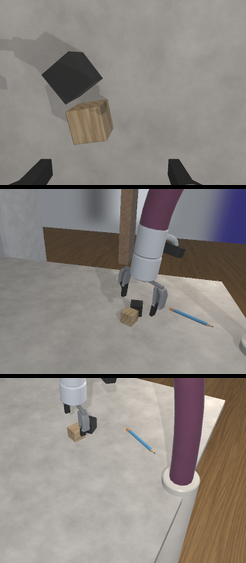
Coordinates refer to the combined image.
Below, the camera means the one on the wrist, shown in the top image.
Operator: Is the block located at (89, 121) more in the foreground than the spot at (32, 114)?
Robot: yes
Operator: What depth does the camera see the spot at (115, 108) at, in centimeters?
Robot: 20.0 cm
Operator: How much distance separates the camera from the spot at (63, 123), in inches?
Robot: 8.4 in
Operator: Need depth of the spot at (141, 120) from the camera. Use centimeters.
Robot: 19.8 cm
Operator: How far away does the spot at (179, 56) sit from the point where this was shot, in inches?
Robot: 7.0 in
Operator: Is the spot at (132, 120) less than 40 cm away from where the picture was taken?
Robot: yes
